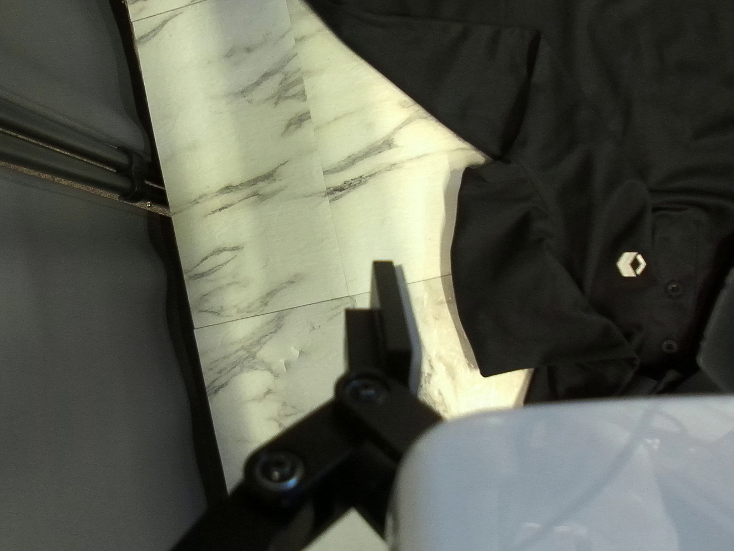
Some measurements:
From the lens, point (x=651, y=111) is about 490 mm away.
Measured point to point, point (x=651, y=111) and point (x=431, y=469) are 506 mm apart.
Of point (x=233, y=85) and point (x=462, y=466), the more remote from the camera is point (x=233, y=85).
